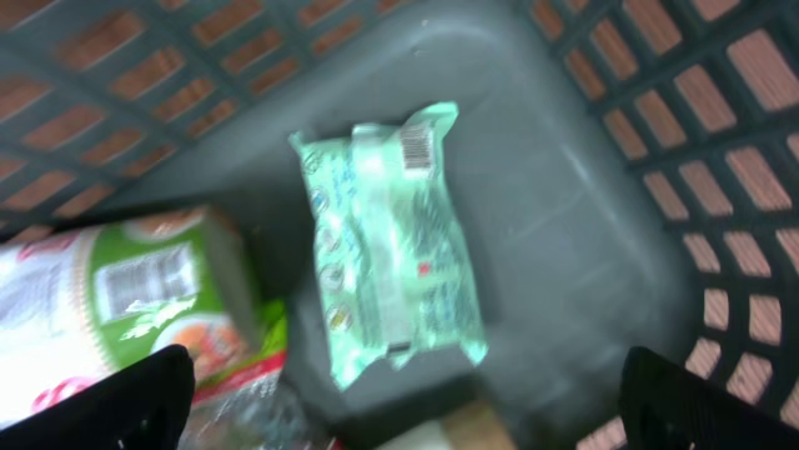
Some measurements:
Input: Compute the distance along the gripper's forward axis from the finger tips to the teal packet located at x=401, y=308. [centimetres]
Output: 7.9
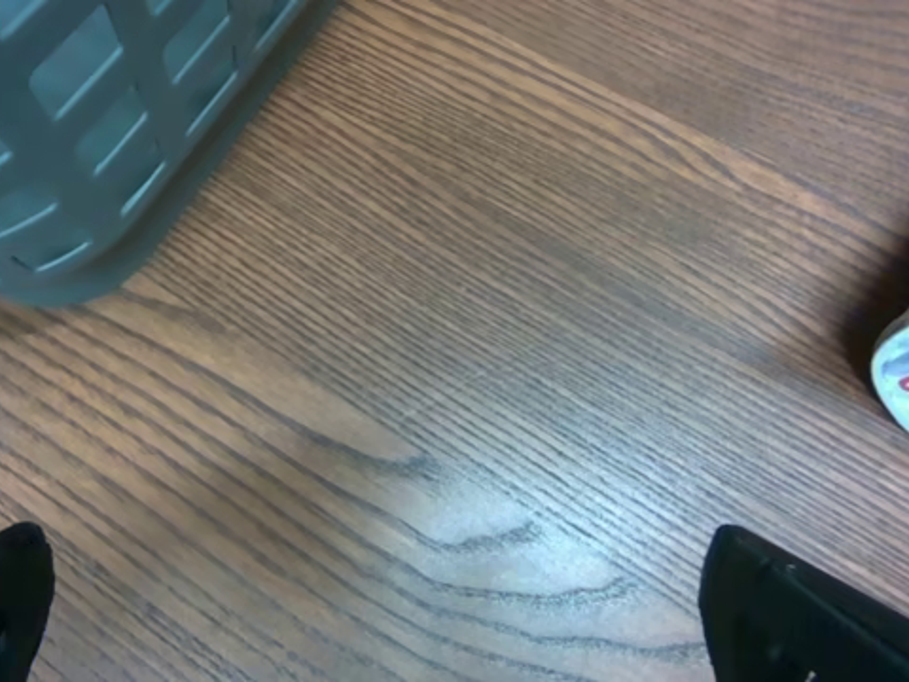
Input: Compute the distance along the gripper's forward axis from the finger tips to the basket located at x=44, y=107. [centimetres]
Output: 6.1
